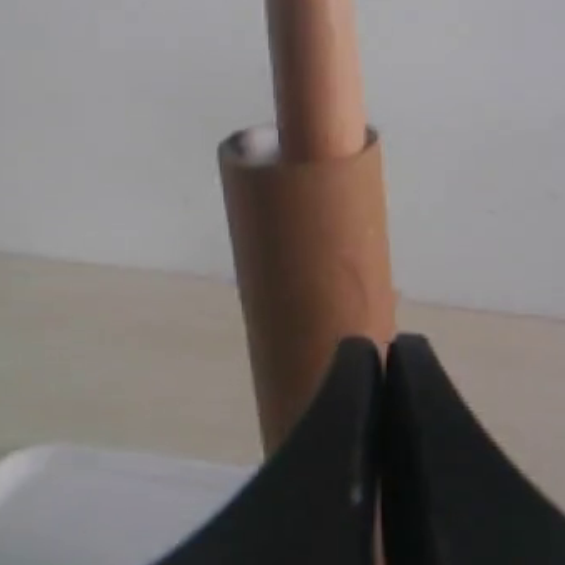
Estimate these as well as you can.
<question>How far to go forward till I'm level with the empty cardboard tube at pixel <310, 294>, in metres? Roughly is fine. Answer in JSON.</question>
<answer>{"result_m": 0.11}</answer>
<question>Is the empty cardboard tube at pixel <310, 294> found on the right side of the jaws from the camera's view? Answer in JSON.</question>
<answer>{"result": false}</answer>
